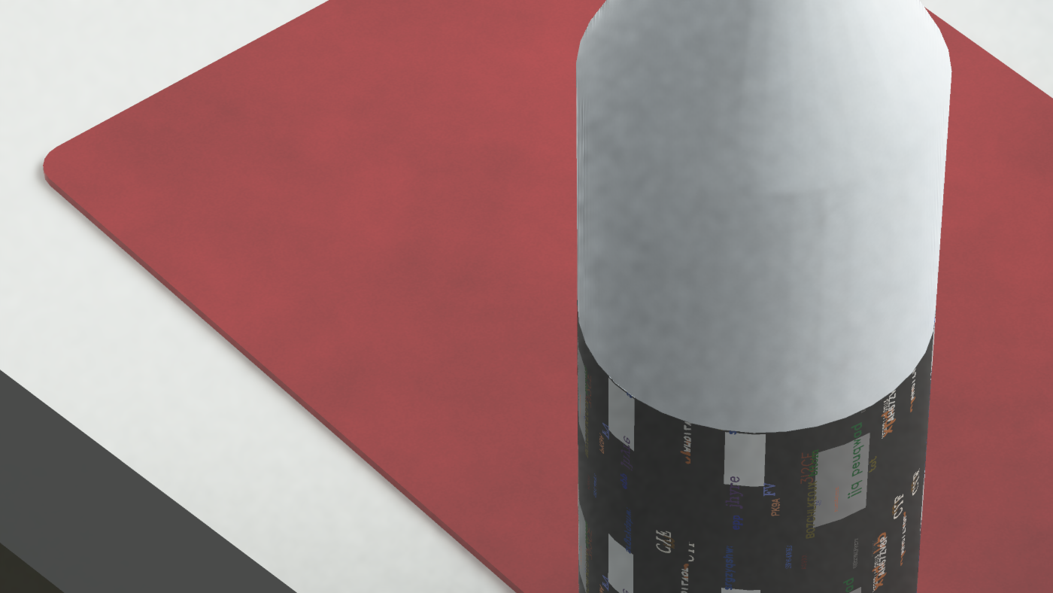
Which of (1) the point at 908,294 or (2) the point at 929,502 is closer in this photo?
(1) the point at 908,294

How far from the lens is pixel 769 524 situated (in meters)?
1.15

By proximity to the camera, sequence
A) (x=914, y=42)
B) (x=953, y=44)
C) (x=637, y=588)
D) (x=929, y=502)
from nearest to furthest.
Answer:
(x=914, y=42)
(x=637, y=588)
(x=929, y=502)
(x=953, y=44)

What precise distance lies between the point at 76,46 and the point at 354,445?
0.20 metres

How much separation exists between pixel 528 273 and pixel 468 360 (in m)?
0.04

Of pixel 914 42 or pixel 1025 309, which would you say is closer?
pixel 914 42

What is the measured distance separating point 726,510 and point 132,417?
0.870 feet

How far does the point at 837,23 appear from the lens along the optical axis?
106.9 cm

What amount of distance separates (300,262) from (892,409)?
302mm

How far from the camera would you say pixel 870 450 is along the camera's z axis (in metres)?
1.15

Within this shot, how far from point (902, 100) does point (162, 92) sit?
422 mm

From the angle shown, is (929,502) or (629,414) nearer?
(629,414)

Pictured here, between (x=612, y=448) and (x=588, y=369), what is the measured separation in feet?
0.07

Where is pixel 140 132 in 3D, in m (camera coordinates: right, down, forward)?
(-0.118, -0.050, 1.442)

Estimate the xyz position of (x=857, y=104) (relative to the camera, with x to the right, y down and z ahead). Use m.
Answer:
(0.075, -0.044, 1.075)

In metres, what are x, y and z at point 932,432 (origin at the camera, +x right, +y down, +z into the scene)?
(0.116, 0.039, 1.345)

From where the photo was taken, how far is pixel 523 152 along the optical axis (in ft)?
4.70

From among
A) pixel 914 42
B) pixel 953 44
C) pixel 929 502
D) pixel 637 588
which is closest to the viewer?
pixel 914 42

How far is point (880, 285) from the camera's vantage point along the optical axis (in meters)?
1.11

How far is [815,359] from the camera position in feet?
3.65

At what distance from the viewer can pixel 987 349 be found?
1.37 meters

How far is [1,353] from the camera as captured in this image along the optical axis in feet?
4.52

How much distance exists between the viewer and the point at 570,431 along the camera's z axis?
1.35 m
